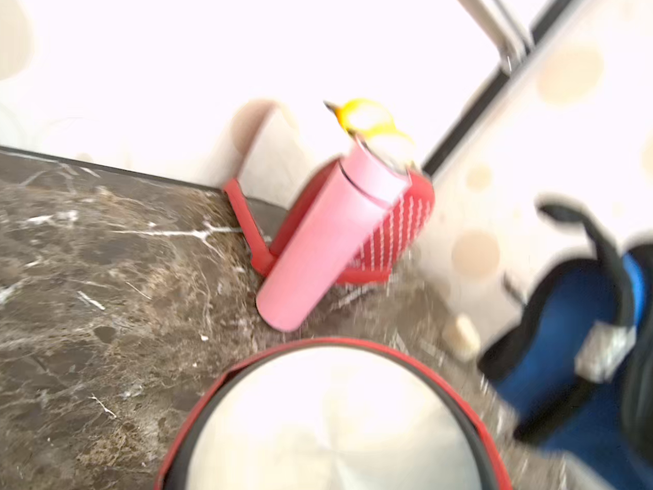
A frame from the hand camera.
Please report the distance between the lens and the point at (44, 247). 322 mm
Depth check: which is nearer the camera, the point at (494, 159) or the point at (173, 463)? the point at (173, 463)
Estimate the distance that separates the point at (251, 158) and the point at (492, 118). 552 mm
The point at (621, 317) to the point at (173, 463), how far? 181 mm
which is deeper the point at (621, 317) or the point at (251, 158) the point at (251, 158)
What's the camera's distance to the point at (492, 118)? 759 mm
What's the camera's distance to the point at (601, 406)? 149 mm
